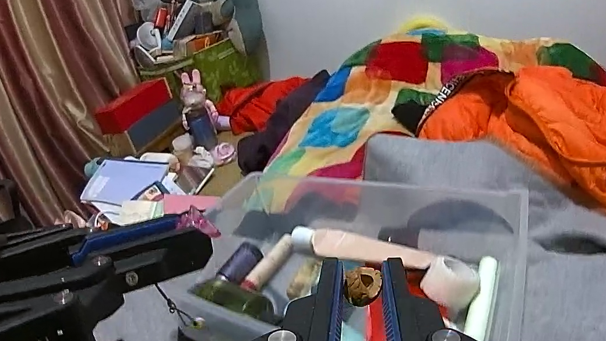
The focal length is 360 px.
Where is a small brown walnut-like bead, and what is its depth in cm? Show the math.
Position in the image: (361, 286)
Edges: (363, 266), (363, 306)
Apparent size = 306 - 266 = 40 px
Real size ~ 1.4 cm
Distance = focal length * real size / apparent size = 360 * 1.4 / 40 = 12.6 cm
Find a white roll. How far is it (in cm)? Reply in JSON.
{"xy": [451, 281], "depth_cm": 23.6}
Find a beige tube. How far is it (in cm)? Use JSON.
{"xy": [363, 242], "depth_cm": 30.6}
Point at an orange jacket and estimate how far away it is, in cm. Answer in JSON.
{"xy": [568, 131], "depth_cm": 40.4}
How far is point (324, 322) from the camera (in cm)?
8.7
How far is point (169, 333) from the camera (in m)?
0.265
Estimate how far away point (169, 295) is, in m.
0.213
